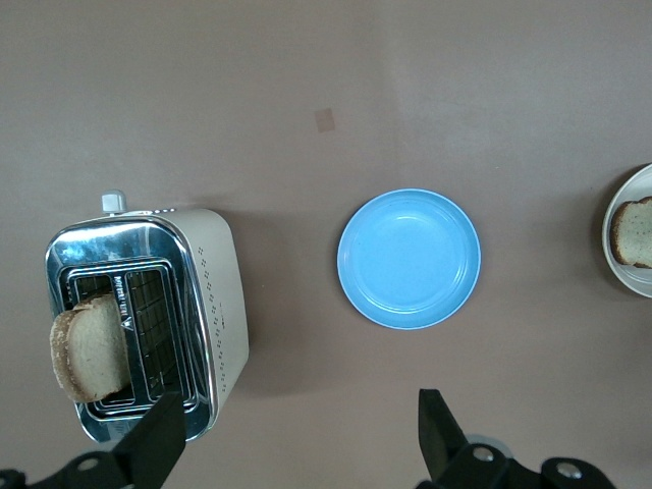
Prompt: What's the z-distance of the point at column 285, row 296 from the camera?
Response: 58.0 cm

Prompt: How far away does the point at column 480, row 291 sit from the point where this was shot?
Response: 57.6 cm

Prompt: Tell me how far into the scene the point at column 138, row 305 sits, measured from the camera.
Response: 40.6 cm

